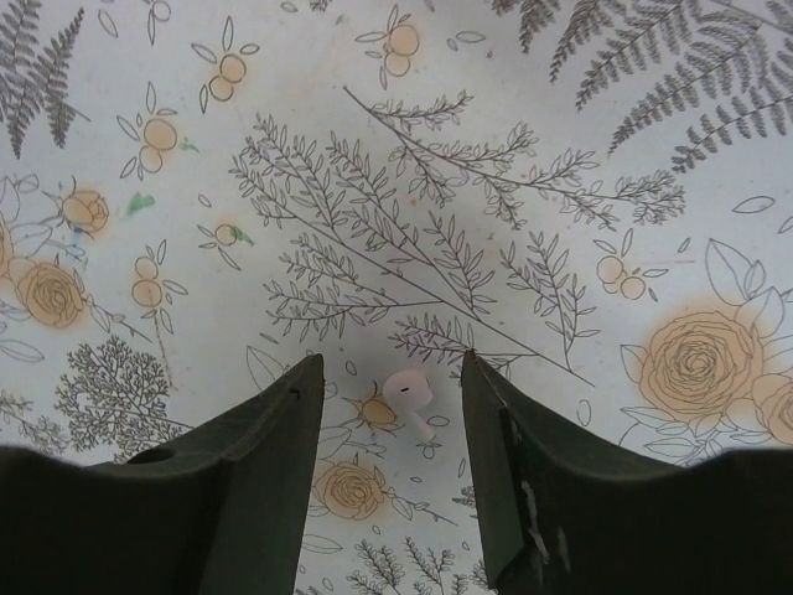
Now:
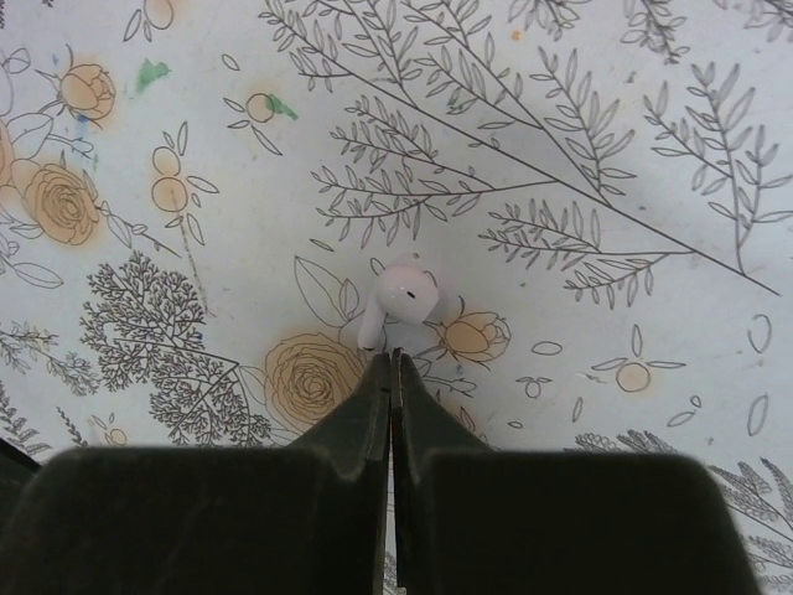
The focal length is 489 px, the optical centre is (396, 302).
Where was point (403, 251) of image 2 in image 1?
[331, 345]
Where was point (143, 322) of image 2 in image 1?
[113, 393]
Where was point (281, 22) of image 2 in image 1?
[246, 177]
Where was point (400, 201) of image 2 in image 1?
[330, 309]
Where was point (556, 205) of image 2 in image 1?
[443, 318]
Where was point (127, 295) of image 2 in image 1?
[101, 370]
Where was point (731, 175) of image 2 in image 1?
[558, 304]
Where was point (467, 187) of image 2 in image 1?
[379, 302]
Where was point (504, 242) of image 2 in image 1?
[406, 342]
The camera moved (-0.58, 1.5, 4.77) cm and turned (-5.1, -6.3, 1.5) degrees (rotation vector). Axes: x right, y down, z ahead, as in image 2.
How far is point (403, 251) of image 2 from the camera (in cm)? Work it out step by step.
Match in image 1: (331, 345)
Lens distortion: small
With the camera's turn undone = (331, 345) rotated by (5.1, 6.3, -1.5) degrees = (386, 302)
Parallax in y = 302 − 251 = 51 px
Pixels from centre = 302 − 302 = 0 px
Depth = (focal length × move down − pixels from centre × move ahead) / parallax = (489 × 1.5 − 0 × 4.77) / 51 = (733.5 − 0) / 51 = 733.5 / 51 = 14.4 cm
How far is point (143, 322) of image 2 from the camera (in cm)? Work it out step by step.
Match in image 1: (113, 393)
Lens distortion: small
With the camera's turn undone = (113, 393) rotated by (5.1, 6.3, -1.5) degrees = (185, 351)
Parallax in x = 185 − 143 = 42 px
Pixels from centre = 185 − 396 = -211 px
Depth = (focal length × move right − pixels from centre × move ahead) / parallax = (489 × (-0.58) − (-211) × 4.77) / 42 = (-283.62 − (-1006.47)) / 42 = 722.85 / 42 = 17.2 cm
